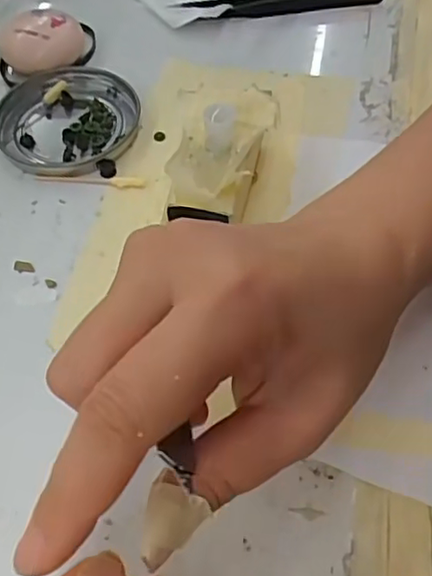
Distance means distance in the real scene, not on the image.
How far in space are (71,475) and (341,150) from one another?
9.85 inches

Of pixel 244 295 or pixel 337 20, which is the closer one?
pixel 244 295

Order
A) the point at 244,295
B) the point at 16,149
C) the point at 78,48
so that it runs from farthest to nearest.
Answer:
the point at 78,48 > the point at 16,149 > the point at 244,295

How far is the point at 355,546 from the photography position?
217 millimetres

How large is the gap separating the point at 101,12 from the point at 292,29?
0.404 feet

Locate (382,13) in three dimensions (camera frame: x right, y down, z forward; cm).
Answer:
(10.0, -16.5, 40.6)

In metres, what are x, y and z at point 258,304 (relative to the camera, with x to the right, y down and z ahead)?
(0.009, 0.004, 0.147)

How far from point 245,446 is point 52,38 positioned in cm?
28.7

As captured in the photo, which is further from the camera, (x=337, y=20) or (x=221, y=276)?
(x=337, y=20)

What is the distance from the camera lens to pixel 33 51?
1.178 ft

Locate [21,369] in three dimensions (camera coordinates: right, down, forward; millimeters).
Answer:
(-84, 35, 253)

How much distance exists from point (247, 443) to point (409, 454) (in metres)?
0.098

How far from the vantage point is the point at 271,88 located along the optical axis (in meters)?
0.355

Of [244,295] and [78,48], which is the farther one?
[78,48]

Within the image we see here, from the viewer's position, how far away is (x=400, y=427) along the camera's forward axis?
24.0 cm

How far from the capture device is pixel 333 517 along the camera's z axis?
223 mm

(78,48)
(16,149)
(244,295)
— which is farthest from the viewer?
(78,48)

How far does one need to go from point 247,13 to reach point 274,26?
0.063 feet

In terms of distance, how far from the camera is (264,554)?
0.215m

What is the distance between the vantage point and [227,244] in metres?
0.159

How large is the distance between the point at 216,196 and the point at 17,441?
0.131 metres

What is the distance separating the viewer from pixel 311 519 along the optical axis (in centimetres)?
22.2

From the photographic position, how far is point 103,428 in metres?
0.133
